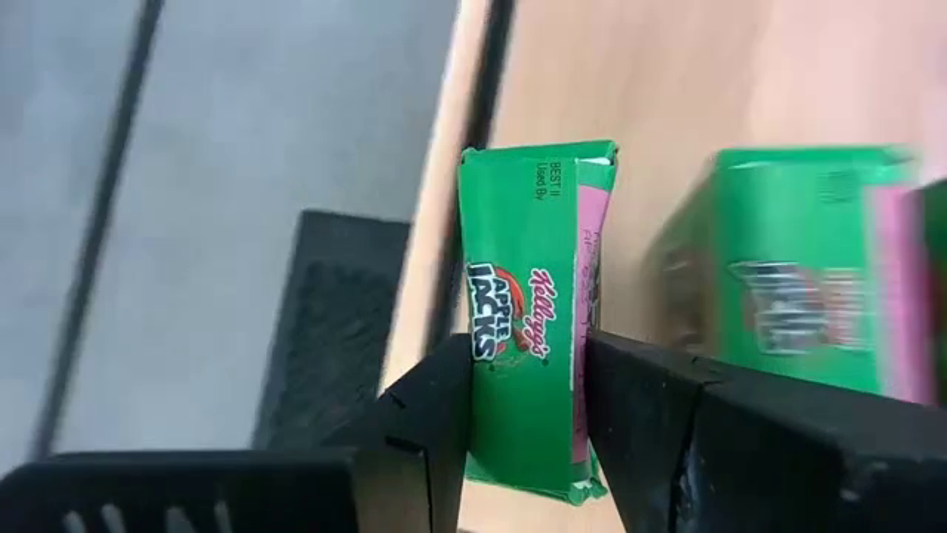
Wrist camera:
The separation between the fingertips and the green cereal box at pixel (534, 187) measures 38 millimeters.
